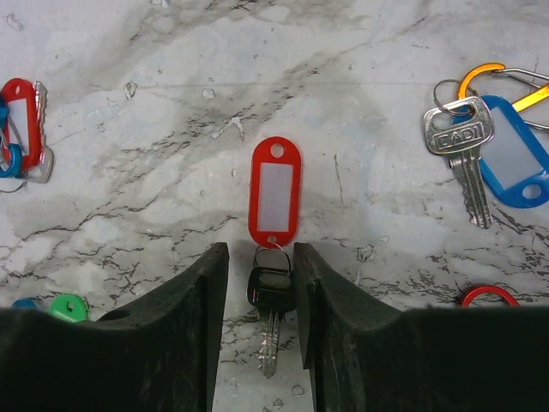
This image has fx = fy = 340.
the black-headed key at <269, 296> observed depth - 6.0 inches
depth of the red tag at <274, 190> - 6.0 inches
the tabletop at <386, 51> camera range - 5.6 inches
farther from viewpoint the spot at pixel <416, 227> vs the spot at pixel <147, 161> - the spot at pixel <147, 161>
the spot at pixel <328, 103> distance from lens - 5.8 inches
